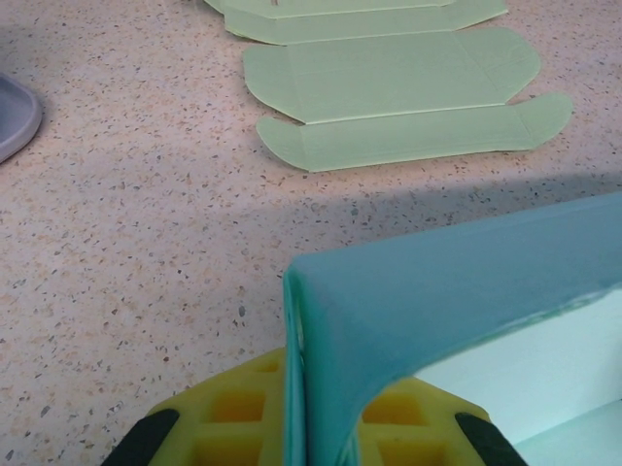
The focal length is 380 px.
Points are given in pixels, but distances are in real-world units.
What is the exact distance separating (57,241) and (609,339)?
0.269m

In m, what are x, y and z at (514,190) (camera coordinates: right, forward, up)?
(0.125, 0.231, 0.026)

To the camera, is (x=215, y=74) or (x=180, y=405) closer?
(x=180, y=405)

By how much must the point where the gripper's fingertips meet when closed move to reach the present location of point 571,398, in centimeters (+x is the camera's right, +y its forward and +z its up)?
(10.4, 5.8, -3.3)

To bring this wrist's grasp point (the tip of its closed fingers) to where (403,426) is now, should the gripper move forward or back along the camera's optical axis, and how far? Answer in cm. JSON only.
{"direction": "back", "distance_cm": 3.5}

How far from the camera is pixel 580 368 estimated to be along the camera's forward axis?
0.147 meters

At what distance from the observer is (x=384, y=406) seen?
68 mm

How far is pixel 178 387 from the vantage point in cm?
17.1

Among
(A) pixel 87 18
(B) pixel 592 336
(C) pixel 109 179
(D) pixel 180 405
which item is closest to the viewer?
(D) pixel 180 405

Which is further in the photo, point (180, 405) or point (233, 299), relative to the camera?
point (233, 299)

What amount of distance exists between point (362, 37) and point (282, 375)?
30.4 cm

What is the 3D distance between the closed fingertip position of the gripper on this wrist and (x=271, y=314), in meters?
0.099

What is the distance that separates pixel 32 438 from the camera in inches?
6.31

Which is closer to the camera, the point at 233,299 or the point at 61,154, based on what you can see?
the point at 233,299

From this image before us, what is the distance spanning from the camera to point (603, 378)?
152mm

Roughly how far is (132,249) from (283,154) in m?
0.100

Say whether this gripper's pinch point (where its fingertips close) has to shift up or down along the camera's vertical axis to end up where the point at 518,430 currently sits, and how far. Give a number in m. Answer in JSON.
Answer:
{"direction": "down", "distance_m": 0.045}

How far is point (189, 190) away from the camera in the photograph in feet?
0.752

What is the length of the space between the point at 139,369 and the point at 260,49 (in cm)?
23.9

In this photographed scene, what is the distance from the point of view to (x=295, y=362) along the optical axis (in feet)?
0.266

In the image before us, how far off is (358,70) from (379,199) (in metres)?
0.117

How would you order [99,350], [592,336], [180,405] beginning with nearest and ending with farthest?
[180,405]
[592,336]
[99,350]

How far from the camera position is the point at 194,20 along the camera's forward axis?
322 millimetres

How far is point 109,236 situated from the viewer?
0.212 m

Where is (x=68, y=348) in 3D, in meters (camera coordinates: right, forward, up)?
(-0.116, 0.180, -0.056)

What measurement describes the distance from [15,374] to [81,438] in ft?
0.153

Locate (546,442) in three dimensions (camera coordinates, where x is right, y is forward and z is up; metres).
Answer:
(0.096, 0.152, -0.085)
